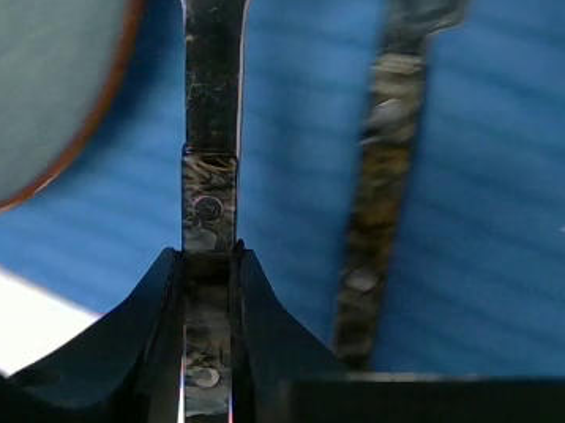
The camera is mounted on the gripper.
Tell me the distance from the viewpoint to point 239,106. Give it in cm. 11.8 centimeters
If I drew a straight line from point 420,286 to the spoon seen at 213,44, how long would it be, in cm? 8.8 centimeters
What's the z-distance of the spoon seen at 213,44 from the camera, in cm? 11.2 centimeters
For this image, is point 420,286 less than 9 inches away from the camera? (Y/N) Y
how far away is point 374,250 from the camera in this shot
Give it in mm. 162 millimeters
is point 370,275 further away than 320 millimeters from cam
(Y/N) N
